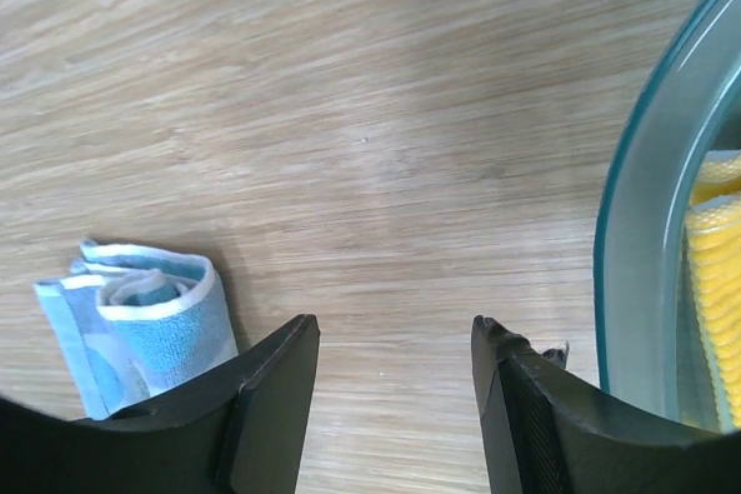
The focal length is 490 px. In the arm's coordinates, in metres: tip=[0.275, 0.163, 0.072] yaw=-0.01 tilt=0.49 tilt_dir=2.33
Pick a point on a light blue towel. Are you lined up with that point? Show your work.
Light blue towel: pixel (138, 314)
Spot straight below the gripper: (447, 241)
Gap right in the image ~ -0.130 m
Gap up in the image ~ -0.039 m
Image right, in the arm's axes = (cos(yaw), sin(yaw)) = (cos(-0.01), sin(-0.01)) = (1.000, -0.010)
Image up, in the arm's axes = (-sin(yaw), cos(yaw)) = (0.010, 1.000)
Move = gap right * image right + gap up * image up = -0.130 * (1.000, -0.010) + (-0.039) * (0.010, 1.000) = (-0.130, -0.038) m
Goal = tip + move = (0.275, 0.163) + (-0.130, -0.038) = (0.145, 0.125) m
Length of the move = sqrt((-0.130)**2 + (-0.038)**2) = 0.135 m
Lined up (within 0.02 m)? 0.135 >= 0.02, so no
